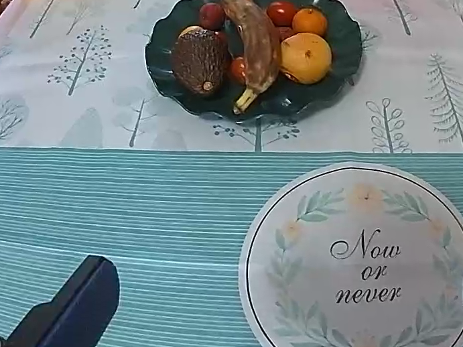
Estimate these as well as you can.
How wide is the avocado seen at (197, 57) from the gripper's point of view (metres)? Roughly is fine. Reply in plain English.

For the avocado seen at (197, 57), the width is 0.06 m.

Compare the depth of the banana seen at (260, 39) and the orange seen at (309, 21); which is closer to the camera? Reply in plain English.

Of the banana seen at (260, 39) and the orange seen at (309, 21), the shallower in depth is the banana.

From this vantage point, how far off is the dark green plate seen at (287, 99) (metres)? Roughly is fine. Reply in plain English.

The depth of the dark green plate seen at (287, 99) is 0.42 m.

